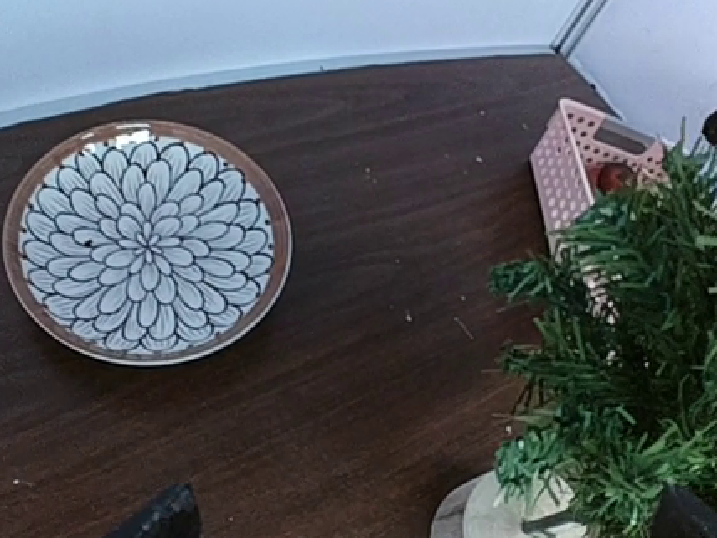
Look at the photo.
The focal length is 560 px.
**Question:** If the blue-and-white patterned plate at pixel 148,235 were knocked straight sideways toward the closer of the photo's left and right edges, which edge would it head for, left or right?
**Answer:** Left.

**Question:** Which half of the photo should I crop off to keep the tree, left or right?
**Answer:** Left.

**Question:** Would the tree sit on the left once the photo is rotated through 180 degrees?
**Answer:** Yes.

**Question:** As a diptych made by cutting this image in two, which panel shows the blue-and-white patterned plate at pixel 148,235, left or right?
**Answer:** Left.

